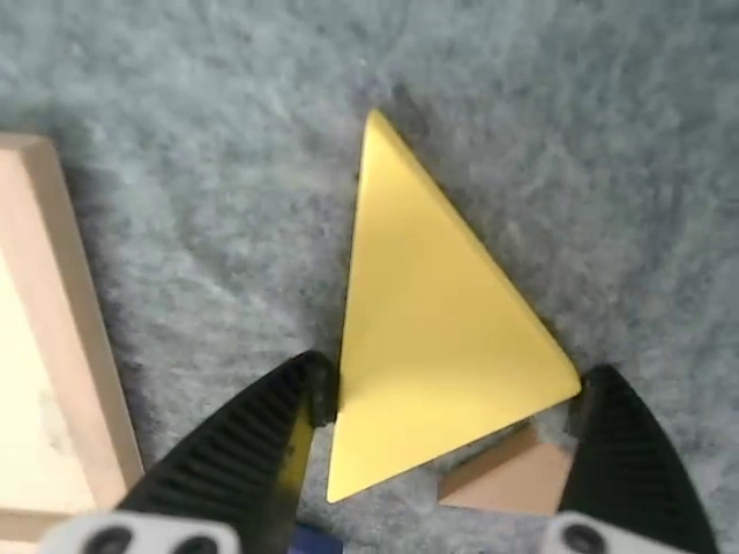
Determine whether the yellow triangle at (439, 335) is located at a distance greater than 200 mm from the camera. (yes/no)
no

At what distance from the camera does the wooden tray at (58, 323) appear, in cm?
about 10.2 cm

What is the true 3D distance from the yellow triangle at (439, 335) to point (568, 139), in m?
about 0.043 m

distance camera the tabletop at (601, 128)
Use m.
about 0.089 m

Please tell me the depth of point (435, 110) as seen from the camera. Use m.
about 0.088 m

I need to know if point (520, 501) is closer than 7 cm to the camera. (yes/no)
no

